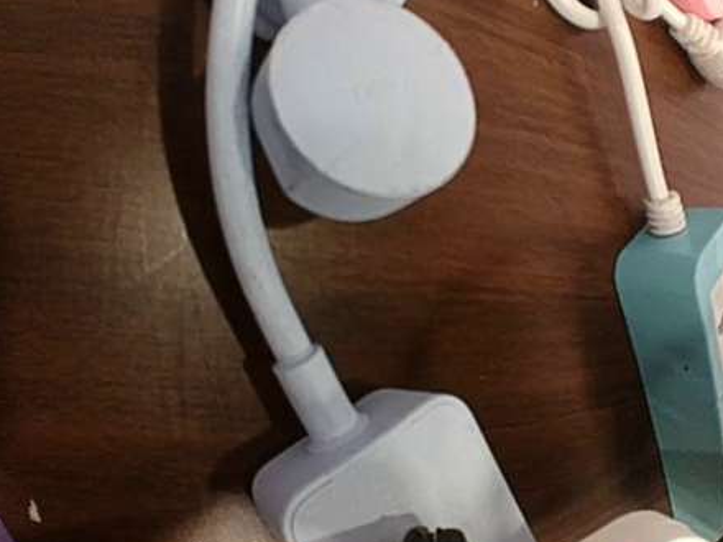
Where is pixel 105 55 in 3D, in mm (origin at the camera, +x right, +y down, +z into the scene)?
(-50, -40, 93)

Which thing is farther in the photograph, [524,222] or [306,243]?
[524,222]

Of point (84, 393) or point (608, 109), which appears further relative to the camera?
point (608, 109)

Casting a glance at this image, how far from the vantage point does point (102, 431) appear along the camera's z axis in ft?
0.313

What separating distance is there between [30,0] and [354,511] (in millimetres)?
112

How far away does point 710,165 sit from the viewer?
206 mm

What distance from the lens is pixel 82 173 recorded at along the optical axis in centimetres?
9.3

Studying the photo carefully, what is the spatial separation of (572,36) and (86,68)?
140mm

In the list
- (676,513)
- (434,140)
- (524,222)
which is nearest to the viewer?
(434,140)

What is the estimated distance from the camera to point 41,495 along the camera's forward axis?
0.089m

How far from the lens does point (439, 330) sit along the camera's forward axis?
13.4cm

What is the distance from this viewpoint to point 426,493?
0.098m

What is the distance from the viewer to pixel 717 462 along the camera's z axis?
0.548 feet

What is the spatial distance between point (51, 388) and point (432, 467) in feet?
0.240

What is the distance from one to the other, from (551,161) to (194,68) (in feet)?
0.335

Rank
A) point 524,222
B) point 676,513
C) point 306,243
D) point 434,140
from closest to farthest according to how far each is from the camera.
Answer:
point 434,140 < point 306,243 < point 524,222 < point 676,513

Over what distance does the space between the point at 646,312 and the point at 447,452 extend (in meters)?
0.101

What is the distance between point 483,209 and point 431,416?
61 mm

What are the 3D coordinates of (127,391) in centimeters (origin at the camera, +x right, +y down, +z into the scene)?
(-4.5, 2.3, 9.8)

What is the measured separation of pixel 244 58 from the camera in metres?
0.084

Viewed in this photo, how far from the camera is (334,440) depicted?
0.098 meters

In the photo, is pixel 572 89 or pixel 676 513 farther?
pixel 676 513

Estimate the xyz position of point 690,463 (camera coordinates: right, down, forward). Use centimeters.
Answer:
(12.7, 7.7, 17.9)
